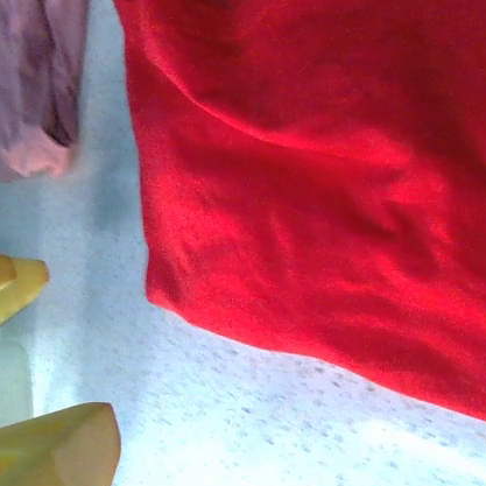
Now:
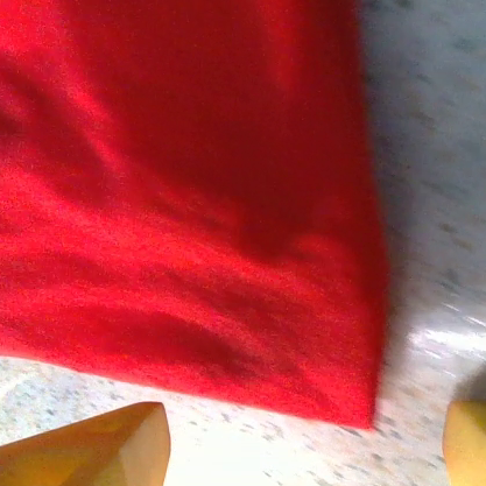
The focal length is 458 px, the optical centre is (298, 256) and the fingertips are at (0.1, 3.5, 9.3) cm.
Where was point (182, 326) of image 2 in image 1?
[430, 351]
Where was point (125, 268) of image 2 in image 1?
[412, 312]
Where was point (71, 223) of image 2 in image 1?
[397, 282]
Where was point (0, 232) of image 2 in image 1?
[348, 277]
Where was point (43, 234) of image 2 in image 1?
[375, 284]
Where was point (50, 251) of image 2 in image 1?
[372, 293]
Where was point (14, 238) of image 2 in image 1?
[357, 283]
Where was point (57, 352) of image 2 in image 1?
[345, 355]
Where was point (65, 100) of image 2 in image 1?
[426, 230]
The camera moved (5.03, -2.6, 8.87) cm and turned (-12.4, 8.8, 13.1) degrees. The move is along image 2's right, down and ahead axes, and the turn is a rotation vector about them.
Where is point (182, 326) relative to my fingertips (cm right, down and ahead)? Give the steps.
Match in image 1: (430, 351)
Lens distortion: small
Corrected for the turn = (430, 351) rotated by (12.4, -8.8, -13.1) degrees = (362, 227)
Disparity in x = 362 - 182 = 180 px
Pixels from centre = 362 - 298 = 64 px
Depth = (focal length · move right - pixels from centre · move ahead) / disparity = (458 · 5.03 - 64 · 8.87) / 180 = (2303.74 - 567.68) / 180 = 1736.06 / 180 = 9.6 cm
Right of the camera = (x - centre x) · depth / focal length = (182 - 298) · 9.6 / 458 = -2.4 cm
Down from the camera = (y - centre y) · depth / focal length = (326 - 256) · 9.6 / 458 = 1.5 cm
From the fingertips = (right, down, depth) - fingertips = (-2.4, 1.5, 9.6) - (0.1, 3.5, 9.3) = (-2.5, -2.0, 0.3) cm
Between the fingers? maybe
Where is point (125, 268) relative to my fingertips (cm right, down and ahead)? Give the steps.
Match in image 1: (412, 312)
Lens distortion: small
Corrected for the turn = (412, 312) rotated by (12.4, -8.8, -13.1) degrees = (338, 194)
Disparity in x = 338 - 125 = 213 px
Pixels from centre = 338 - 298 = 40 px
Depth = (focal length · move right - pixels from centre · move ahead) / disparity = (458 · 5.03 - 40 · 8.87) / 213 = (2303.74 - 354.8) / 213 = 1948.94 / 213 = 9.1 cm
Right of the camera = (x - centre x) · depth / focal length = (125 - 298) · 9.1 / 458 = -3.4 cm
Down from the camera = (y - centre y) · depth / focal length = (268 - 256) · 9.1 / 458 = 0.2 cm
From the fingertips = (right, down, depth) - fingertips = (-3.4, 0.2, 9.1) - (0.1, 3.5, 9.3) = (-3.5, -3.3, -0.2) cm
Between the fingers? no
